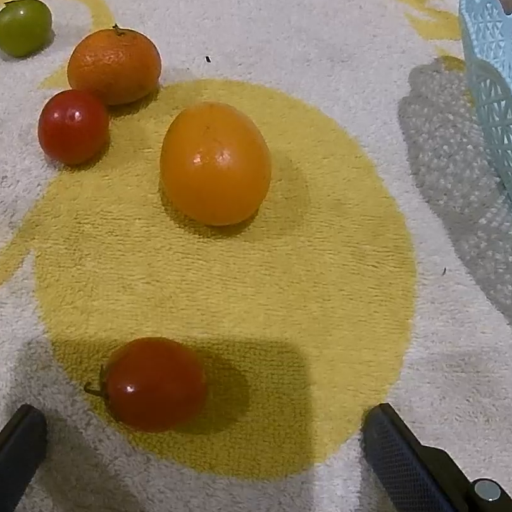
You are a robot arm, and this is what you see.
[request] Can you estimate how wide the dark fruit at column 151, row 381 actually is? Measure in meters. Return JSON.
[reply] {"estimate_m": 0.026}
[request] Depth check: which is nearer the camera, the dark fruit at column 151, row 381 or the glossy red tomato at column 74, row 118? Return JSON.
[reply] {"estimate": "dark fruit"}
